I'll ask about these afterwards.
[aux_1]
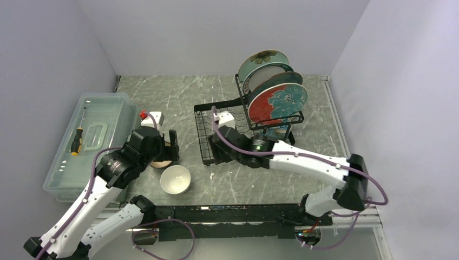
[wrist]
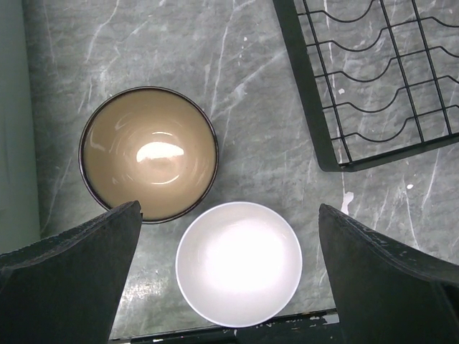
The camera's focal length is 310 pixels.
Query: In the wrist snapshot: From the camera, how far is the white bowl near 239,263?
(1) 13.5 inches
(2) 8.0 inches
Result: 1
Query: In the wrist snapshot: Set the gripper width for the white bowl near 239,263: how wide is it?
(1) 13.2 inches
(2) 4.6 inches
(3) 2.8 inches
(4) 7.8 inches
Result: 2
